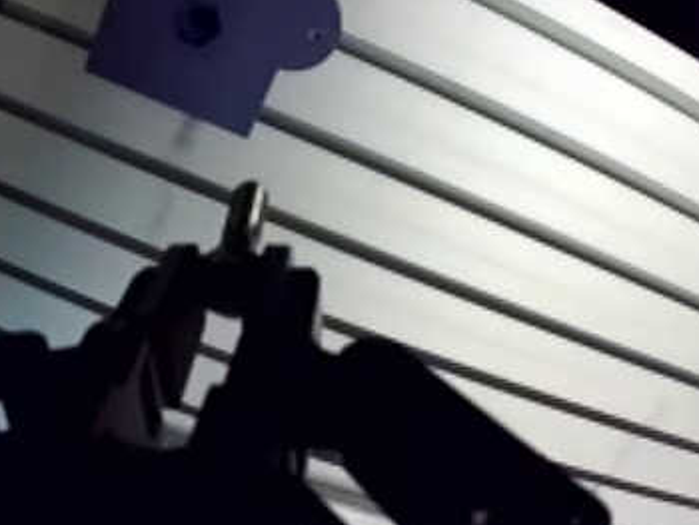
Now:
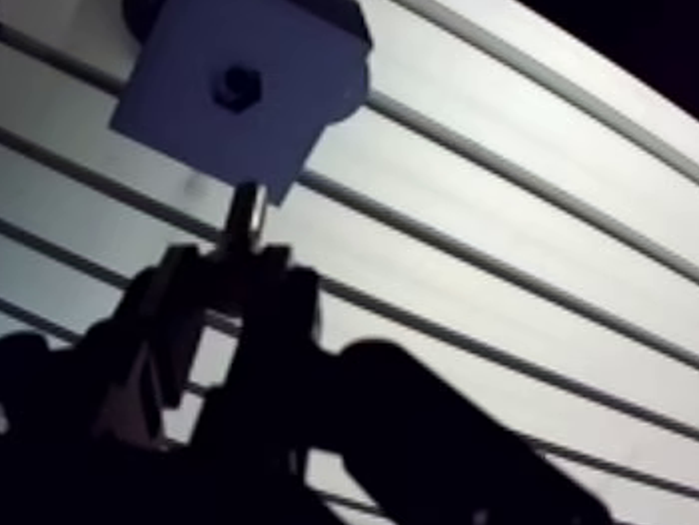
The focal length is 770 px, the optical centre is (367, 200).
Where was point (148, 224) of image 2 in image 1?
[147, 182]
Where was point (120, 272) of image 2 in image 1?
[124, 232]
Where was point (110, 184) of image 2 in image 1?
[108, 144]
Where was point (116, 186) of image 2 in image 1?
[114, 146]
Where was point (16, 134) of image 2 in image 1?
[19, 102]
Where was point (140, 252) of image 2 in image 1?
[141, 210]
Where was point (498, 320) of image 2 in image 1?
[498, 267]
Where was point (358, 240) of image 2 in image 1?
[348, 187]
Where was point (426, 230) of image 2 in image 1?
[416, 176]
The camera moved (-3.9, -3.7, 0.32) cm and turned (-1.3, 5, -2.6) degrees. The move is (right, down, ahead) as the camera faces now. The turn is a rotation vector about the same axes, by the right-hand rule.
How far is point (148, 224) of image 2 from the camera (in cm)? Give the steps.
Match in image 1: (147, 182)
Lens distortion: too large to triangulate
Depth ~ 37.6 cm
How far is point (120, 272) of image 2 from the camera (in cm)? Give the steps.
Match in image 1: (124, 232)
Lens distortion: too large to triangulate
Depth ~ 38.7 cm
